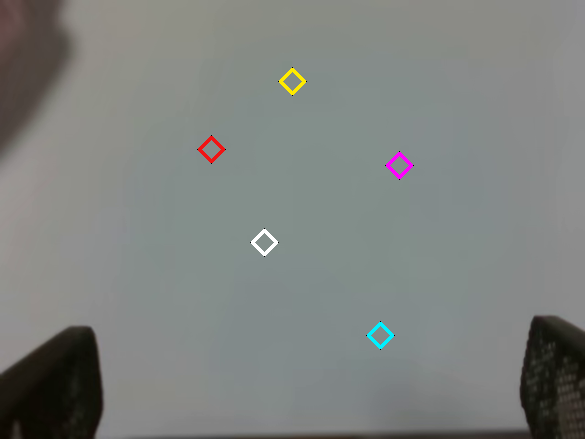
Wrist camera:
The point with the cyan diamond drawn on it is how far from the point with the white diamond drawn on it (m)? 0.088
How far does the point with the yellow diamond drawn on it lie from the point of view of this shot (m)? 0.334
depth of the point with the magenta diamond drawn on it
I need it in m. 0.340
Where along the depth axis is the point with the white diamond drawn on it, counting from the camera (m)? 0.324
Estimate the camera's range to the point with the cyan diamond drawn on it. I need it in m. 0.328
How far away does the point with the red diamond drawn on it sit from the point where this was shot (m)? 0.325
